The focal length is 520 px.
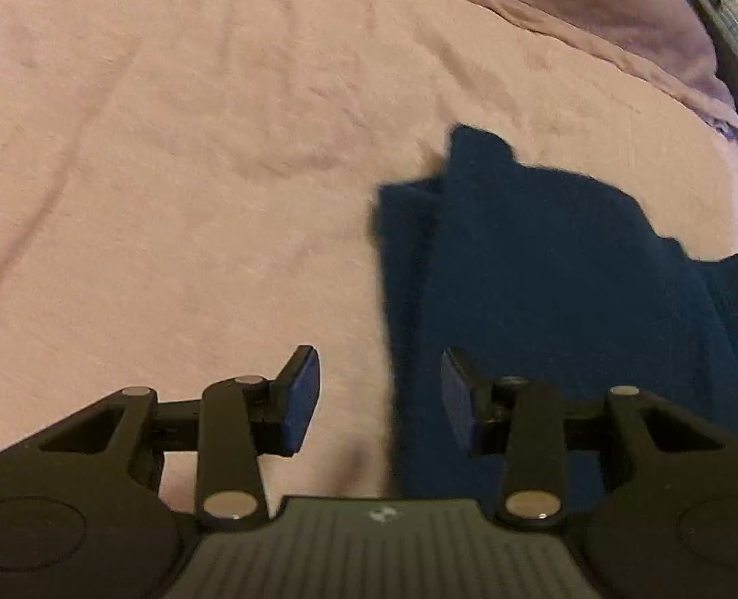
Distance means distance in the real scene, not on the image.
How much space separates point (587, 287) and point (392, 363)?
5.00 inches

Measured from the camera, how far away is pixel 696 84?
1.588 ft

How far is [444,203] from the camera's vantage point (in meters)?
0.280

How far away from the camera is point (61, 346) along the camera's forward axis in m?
0.196

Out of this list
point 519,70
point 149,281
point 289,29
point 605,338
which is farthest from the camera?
point 519,70

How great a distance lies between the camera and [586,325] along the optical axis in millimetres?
273

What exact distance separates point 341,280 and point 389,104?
0.453 ft

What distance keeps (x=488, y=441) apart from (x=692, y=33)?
60.3cm

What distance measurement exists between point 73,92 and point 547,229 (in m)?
0.295

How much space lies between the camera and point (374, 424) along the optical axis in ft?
0.748

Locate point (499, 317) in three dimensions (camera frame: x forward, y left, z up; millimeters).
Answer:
(258, -66, -10)

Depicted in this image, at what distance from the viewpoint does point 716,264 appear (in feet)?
1.131

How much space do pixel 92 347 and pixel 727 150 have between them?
2.134 ft

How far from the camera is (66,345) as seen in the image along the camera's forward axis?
0.198 metres

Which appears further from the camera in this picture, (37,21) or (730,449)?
(37,21)

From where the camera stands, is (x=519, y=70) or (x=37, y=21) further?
(x=519, y=70)

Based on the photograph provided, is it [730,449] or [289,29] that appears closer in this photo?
[730,449]

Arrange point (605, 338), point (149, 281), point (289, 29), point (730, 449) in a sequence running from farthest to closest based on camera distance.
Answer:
point (289, 29)
point (605, 338)
point (149, 281)
point (730, 449)

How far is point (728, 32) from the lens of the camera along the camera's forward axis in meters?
0.441

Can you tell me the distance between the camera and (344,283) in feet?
0.856

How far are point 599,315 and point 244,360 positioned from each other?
196 millimetres

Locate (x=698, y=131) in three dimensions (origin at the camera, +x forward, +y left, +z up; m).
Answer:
(0.473, -0.374, 0.178)

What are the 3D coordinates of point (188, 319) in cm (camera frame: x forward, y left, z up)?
(22.5, 8.2, -1.0)
